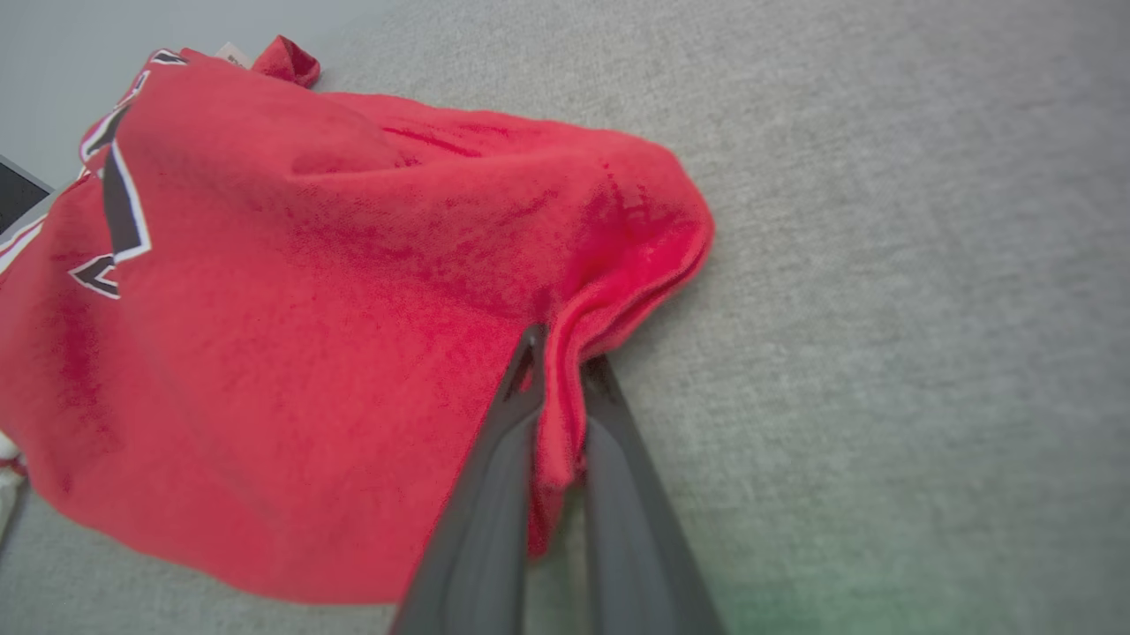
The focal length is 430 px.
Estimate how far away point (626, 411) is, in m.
0.076
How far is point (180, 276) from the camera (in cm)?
10.9
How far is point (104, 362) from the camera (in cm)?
12.9
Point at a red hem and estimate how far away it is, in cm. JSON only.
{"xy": [617, 274], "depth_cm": 9.1}
